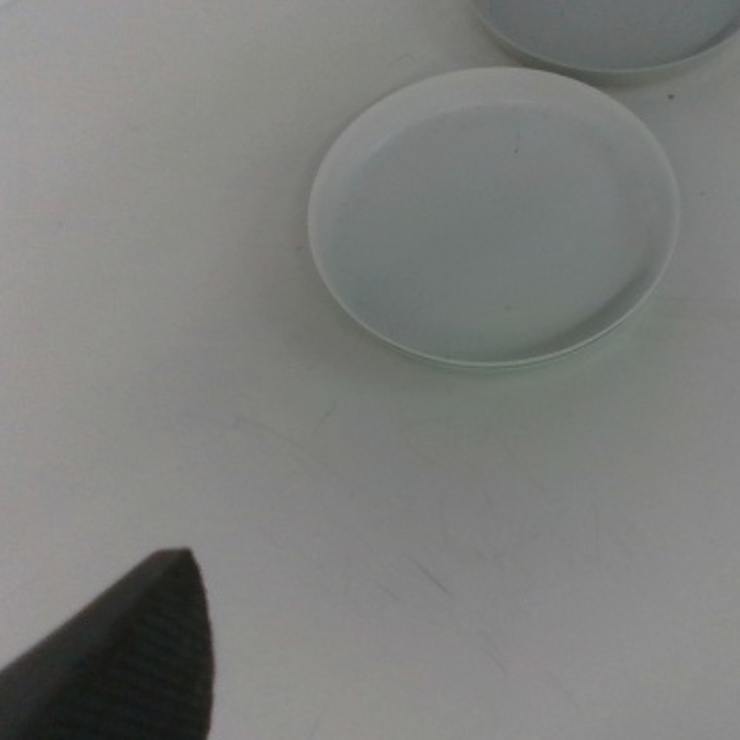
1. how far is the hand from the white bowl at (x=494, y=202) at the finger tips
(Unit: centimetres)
The gap is 40.7 cm.
